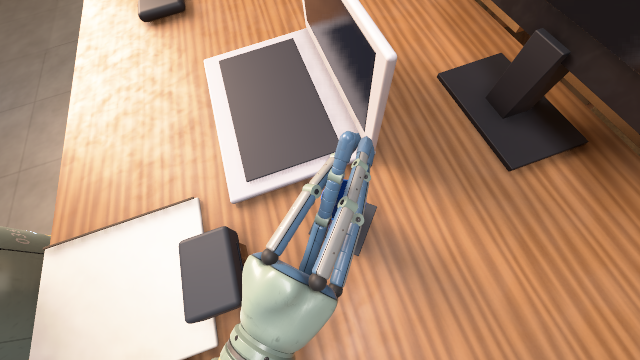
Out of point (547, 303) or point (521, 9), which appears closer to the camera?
point (547, 303)

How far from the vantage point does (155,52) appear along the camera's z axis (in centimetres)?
67.9

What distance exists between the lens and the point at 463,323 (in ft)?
1.191

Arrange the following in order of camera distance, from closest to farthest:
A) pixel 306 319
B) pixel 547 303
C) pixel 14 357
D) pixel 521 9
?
pixel 306 319
pixel 547 303
pixel 521 9
pixel 14 357

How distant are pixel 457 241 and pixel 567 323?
0.571ft

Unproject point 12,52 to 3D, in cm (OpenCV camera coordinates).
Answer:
(-255.7, -106.0, 202.1)

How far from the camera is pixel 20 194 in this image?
1.439 meters

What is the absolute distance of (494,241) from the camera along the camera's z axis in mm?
406

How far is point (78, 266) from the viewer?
440 millimetres

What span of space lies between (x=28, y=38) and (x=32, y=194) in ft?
5.452

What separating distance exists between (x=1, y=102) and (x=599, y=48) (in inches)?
121.99

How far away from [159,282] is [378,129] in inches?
17.86

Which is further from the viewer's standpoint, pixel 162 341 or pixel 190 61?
pixel 190 61

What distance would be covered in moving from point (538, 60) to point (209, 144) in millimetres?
619

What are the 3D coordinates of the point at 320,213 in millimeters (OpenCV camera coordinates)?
(0, 33, 236)

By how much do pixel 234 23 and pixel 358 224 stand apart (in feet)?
2.399

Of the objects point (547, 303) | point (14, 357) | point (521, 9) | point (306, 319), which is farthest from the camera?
point (14, 357)

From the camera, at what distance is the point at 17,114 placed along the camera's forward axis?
1.716 metres

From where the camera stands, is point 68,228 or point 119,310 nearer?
point 119,310

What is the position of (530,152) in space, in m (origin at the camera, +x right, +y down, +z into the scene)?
(0.391, -0.051, 0.452)

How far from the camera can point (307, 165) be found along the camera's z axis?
1.568ft

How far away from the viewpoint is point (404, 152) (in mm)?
487

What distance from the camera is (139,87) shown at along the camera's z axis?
62.8cm
